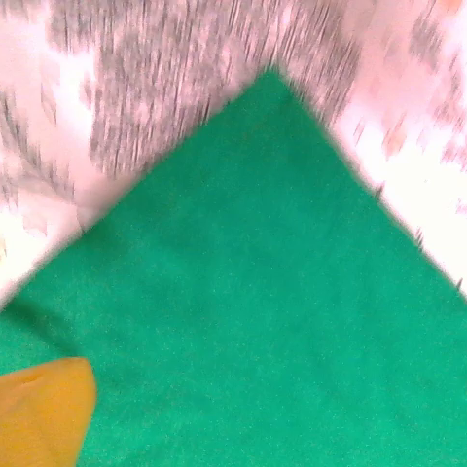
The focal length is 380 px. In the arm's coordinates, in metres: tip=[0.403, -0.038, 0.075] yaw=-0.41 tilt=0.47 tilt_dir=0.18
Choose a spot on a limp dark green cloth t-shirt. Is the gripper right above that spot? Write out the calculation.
Limp dark green cloth t-shirt: pixel (258, 320)
Spot straight below the gripper: (220, 295)
Gap right in the image: about 0.015 m
Gap up in the image: about -0.013 m
Image right, in the arm's axes = (cos(yaw), sin(yaw)) = (cos(-0.41), sin(-0.41)) = (0.917, -0.399)
Image up, in the arm's axes = (-sin(yaw), cos(yaw)) = (0.399, 0.917)
Move = gap right * image right + gap up * image up = 0.015 * (0.917, -0.399) + (-0.013) * (0.399, 0.917) = (0.009, -0.018) m
Target = tip + move = (0.403, -0.038) + (0.009, -0.018) = (0.412, -0.056) m
Distance to move = sqrt(0.009^2 + (-0.018)^2) = 0.02012 m
Lined up (within 0.02 m)? 0.02012 >= 0.02, so no
